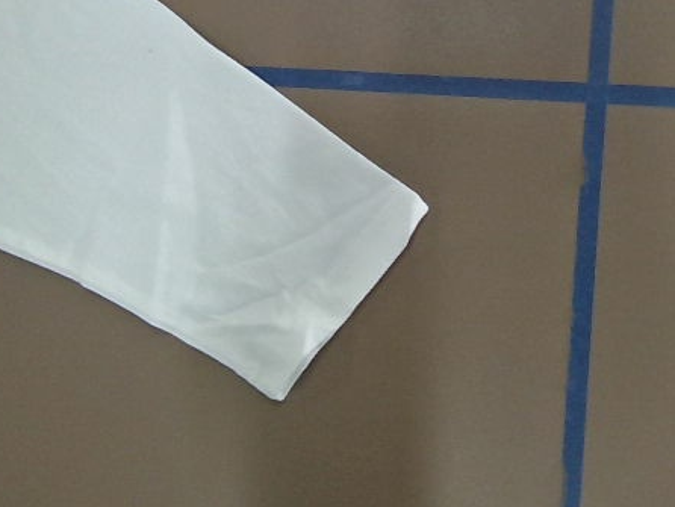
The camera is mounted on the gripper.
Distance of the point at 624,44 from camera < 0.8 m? yes
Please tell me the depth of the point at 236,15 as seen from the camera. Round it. 0.36 m
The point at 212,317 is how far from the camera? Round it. 0.36 m
